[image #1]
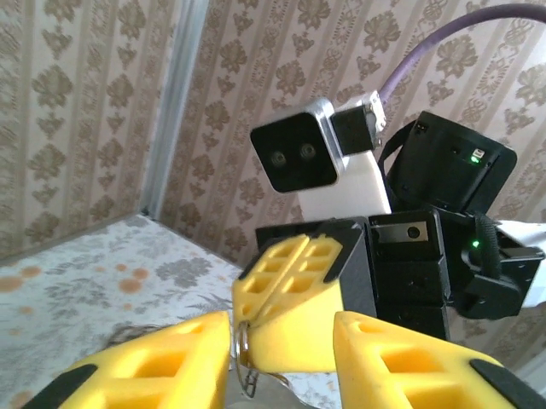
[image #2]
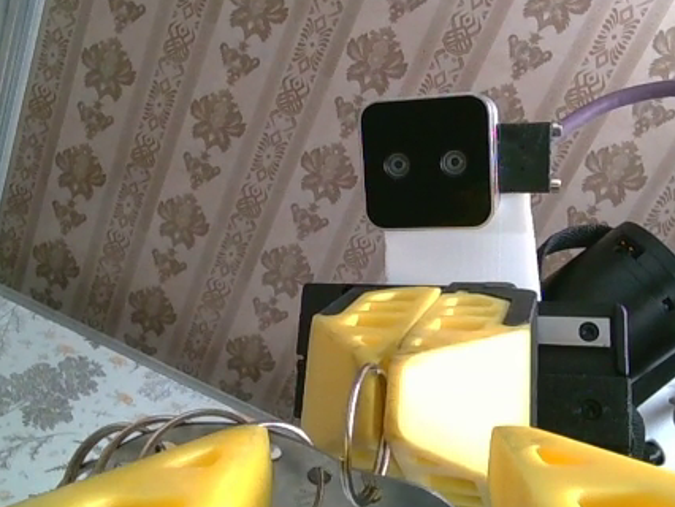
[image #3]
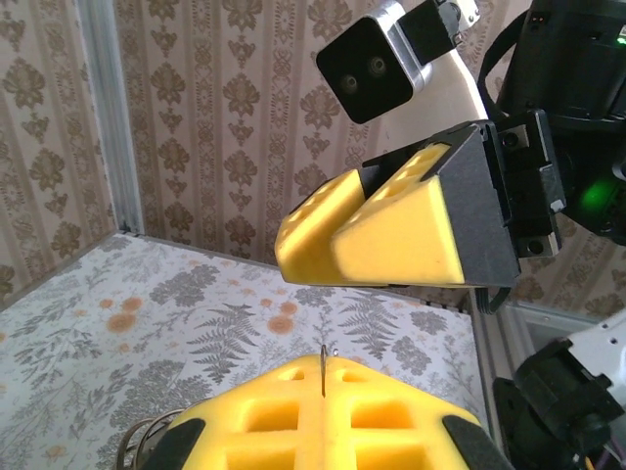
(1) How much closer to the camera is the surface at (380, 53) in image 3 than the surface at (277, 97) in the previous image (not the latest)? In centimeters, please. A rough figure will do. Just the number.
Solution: 52
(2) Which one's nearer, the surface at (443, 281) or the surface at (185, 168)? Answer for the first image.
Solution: surface at (443, 281)
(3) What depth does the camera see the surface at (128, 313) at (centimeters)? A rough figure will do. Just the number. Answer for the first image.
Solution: 55
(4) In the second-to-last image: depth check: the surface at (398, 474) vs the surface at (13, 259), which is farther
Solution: surface at (13, 259)
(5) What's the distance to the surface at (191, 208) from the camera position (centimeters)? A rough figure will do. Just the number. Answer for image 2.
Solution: 76
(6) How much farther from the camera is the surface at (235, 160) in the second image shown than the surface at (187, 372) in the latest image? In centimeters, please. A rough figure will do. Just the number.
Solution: 22
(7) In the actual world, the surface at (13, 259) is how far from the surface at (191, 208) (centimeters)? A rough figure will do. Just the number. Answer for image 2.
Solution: 27
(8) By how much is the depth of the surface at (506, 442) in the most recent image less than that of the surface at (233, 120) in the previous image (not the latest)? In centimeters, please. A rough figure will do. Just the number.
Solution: 26
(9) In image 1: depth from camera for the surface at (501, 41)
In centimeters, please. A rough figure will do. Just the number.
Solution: 56
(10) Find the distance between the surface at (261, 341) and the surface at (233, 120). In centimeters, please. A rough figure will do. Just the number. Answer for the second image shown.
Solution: 28
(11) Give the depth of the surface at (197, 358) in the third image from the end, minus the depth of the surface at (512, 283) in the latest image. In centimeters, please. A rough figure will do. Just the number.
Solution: -7
